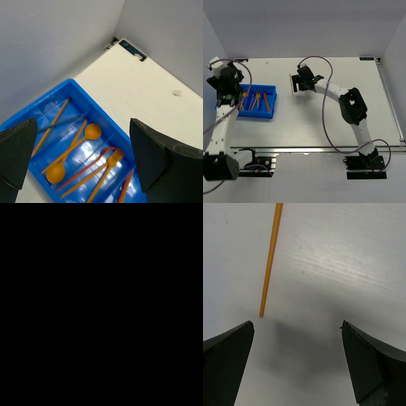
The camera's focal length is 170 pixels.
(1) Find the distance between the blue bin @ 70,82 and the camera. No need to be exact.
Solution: 40 centimeters
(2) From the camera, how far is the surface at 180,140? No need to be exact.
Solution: 49 centimeters
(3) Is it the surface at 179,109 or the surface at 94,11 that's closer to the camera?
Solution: the surface at 94,11
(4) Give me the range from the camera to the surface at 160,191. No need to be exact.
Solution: 9 centimeters
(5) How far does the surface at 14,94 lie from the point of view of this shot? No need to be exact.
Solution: 38 centimeters
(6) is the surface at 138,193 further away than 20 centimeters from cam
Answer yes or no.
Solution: yes
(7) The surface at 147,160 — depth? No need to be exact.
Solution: 10 centimeters
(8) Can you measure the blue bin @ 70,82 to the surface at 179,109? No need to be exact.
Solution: 35 centimeters
